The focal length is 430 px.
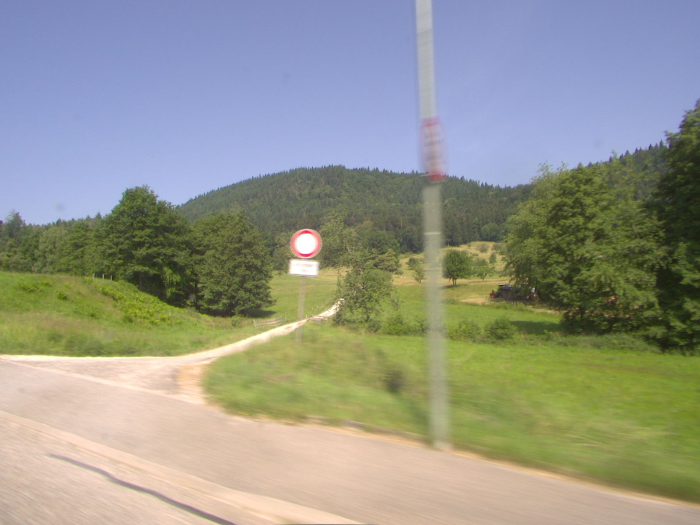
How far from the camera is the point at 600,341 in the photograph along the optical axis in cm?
3435

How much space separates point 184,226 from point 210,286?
443 inches

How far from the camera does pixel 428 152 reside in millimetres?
3961

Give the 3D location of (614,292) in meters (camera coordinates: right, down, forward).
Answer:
(20.35, 2.24, 34.42)

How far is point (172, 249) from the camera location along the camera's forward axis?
220 ft

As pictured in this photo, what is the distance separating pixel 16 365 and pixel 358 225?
148 feet

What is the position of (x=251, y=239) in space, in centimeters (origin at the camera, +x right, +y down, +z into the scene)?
(-1662, -361, 7154)

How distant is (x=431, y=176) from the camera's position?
3.94 meters

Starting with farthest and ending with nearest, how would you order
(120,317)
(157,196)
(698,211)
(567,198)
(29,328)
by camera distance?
(157,196), (567,198), (698,211), (120,317), (29,328)

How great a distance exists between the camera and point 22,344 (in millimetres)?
9308

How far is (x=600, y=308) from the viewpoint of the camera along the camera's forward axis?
35225mm

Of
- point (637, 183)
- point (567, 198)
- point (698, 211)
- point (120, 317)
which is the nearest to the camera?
point (120, 317)

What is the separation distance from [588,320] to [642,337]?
4.82 meters

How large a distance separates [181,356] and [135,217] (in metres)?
56.0

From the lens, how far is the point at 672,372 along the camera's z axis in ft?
74.7

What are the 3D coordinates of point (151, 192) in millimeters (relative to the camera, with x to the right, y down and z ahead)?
(-33999, -11461, 71737)

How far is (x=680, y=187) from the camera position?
3756 cm

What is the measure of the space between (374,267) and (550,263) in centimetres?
1988

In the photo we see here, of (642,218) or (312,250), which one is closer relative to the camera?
(312,250)

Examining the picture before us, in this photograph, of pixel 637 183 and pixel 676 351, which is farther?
pixel 637 183

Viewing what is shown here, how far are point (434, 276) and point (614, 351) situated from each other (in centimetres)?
3494

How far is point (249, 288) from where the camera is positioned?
237 feet

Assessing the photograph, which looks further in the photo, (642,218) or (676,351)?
(642,218)
